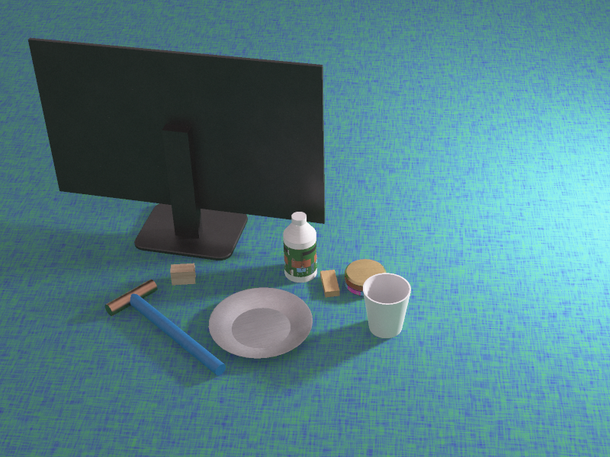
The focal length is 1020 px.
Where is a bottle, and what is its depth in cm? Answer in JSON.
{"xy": [300, 249], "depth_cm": 205.1}
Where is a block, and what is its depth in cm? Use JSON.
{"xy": [183, 274], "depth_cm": 209.1}
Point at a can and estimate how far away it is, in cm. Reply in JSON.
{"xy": [361, 274], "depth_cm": 206.6}
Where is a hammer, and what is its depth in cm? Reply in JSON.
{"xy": [164, 324], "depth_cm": 197.9}
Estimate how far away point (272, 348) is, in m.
1.941
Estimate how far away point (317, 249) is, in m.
2.190
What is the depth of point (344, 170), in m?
2.427
